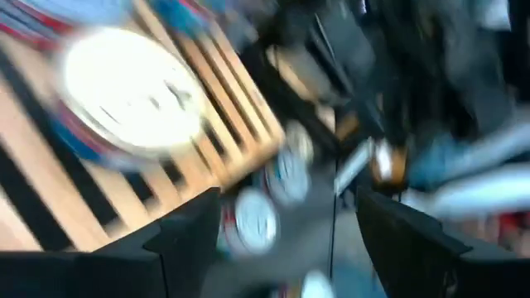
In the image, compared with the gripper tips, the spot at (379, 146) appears higher.
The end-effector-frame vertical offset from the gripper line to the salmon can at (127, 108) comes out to 2.7cm up.
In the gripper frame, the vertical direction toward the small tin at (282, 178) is down.
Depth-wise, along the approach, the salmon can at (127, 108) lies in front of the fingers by 4.8cm.
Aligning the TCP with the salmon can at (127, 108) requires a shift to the left.
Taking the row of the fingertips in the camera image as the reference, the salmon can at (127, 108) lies above it.
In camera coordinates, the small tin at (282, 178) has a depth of 44.3cm.
